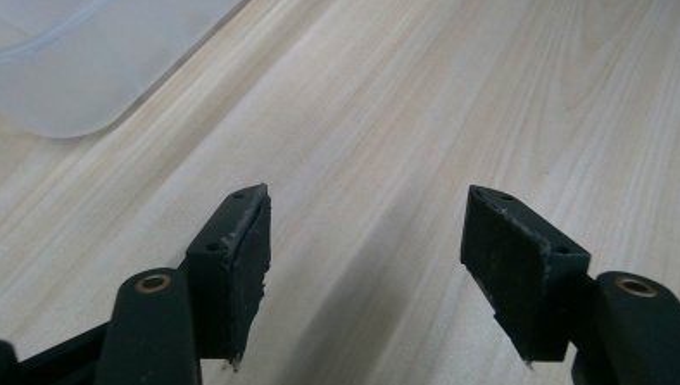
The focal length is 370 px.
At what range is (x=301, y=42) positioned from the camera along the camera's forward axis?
0.17m

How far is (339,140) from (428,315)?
73mm

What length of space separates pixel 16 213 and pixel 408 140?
14.4 cm

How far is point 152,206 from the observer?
131 mm

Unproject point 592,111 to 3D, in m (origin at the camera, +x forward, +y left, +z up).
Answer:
(0.171, -0.115, 0.037)

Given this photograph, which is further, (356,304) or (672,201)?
(672,201)

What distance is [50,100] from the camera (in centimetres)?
11.0

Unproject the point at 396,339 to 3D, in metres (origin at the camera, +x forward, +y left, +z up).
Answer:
(0.123, -0.018, -0.048)

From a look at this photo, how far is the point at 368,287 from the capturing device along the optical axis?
0.13 m

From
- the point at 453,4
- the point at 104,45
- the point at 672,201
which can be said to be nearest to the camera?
the point at 104,45

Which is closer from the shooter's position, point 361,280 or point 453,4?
point 361,280

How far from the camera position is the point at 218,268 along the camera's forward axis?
0.07m

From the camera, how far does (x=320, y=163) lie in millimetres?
145

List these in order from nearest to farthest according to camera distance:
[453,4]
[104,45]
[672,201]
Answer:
[104,45] → [672,201] → [453,4]

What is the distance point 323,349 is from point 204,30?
131mm

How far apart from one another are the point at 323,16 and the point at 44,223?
0.464ft

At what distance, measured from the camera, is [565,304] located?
2.69 inches

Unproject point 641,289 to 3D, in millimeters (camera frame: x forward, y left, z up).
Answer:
(64, -51, -16)

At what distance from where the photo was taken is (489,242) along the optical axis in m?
0.09

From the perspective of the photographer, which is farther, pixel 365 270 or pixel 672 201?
pixel 672 201

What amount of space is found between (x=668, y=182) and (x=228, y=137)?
0.18m

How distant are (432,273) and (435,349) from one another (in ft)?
0.08

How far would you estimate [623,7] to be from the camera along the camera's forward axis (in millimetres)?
201
